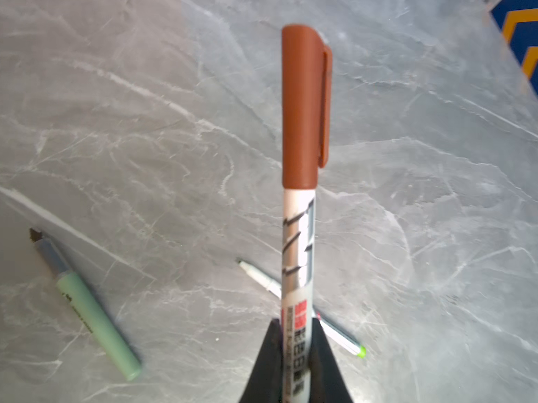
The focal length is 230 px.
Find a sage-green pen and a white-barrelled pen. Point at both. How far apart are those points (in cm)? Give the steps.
Sage-green pen: pixel (92, 311), depth ~ 16.0 cm
White-barrelled pen: pixel (299, 253), depth ~ 7.0 cm
Difference across the image ~ 15.2 cm
Depth difference = 16.0 - 7.0 = 9.0 cm
Distance = sqrt(difference across the image**2 + depth difference**2) = sqrt(15.2**2 + 9.0**2) = 17.7 cm
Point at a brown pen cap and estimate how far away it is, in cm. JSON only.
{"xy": [302, 102], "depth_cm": 6.3}
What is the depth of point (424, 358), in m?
0.222
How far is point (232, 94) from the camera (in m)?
0.244
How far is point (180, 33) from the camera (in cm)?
24.7
